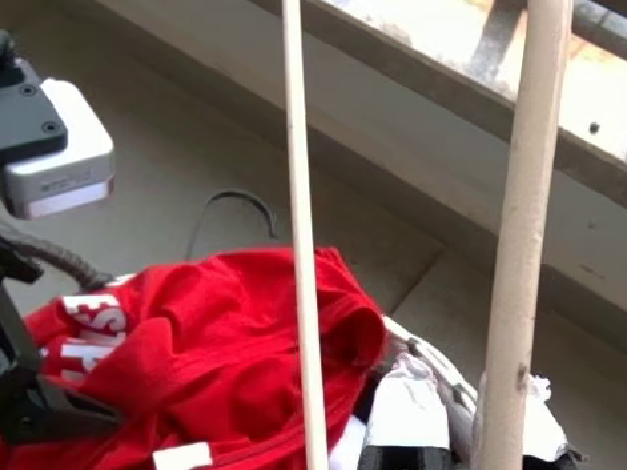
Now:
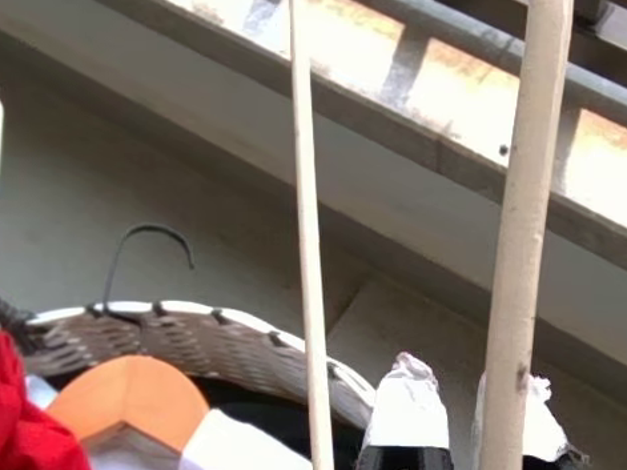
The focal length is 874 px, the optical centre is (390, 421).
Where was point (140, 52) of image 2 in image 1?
[222, 18]
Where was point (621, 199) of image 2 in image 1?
out of view
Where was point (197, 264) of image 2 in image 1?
[267, 235]
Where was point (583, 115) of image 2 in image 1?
out of view
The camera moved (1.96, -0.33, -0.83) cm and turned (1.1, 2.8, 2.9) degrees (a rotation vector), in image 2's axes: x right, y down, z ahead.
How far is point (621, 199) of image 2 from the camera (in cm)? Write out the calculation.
In image 1: out of view, so can't triangulate
Estimated depth ~ 57.5 cm
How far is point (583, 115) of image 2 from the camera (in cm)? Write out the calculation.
In image 1: out of view, so can't triangulate
Estimated depth ~ 59.6 cm
